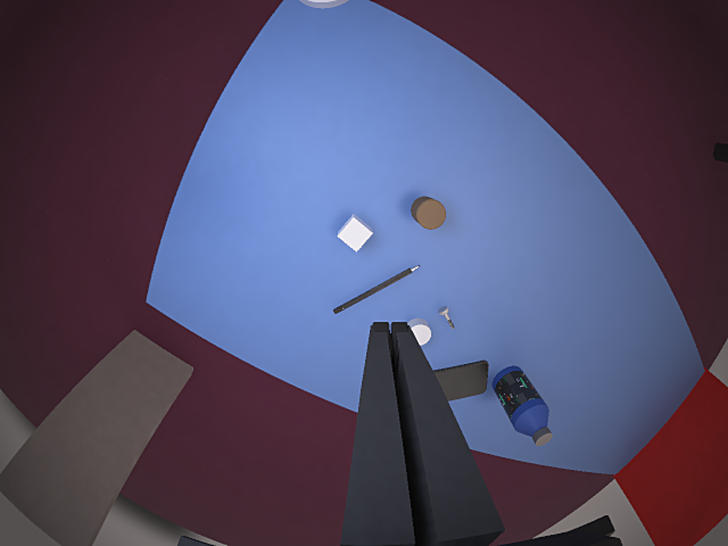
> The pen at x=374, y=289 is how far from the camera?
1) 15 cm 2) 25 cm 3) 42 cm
3) 42 cm
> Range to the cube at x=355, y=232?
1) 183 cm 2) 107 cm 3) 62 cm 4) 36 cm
4) 36 cm
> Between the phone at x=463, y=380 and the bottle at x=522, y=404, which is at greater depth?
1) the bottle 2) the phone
2) the phone
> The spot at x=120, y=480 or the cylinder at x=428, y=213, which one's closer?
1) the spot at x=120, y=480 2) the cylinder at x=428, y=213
2) the cylinder at x=428, y=213
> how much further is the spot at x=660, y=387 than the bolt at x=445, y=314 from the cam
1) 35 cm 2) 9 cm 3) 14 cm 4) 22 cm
3) 14 cm
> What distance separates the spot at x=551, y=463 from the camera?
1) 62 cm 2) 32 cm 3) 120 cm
1) 62 cm
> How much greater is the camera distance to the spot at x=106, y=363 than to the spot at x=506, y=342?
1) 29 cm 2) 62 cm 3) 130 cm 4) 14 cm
2) 62 cm
